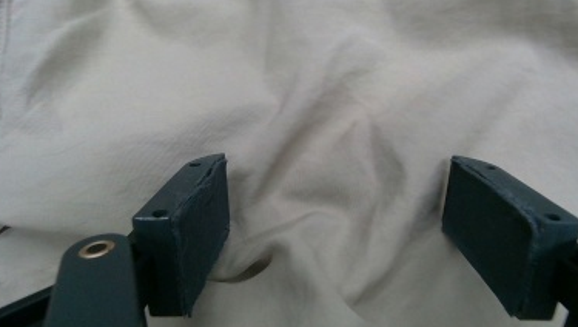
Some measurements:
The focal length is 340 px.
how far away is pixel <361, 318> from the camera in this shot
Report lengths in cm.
Approximately 9.5cm
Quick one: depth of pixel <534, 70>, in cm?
Approximately 12.4cm
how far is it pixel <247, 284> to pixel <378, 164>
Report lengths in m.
Approximately 0.058m
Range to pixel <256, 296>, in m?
Approximately 0.102m
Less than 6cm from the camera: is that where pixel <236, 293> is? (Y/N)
N
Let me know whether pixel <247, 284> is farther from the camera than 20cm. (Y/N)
N
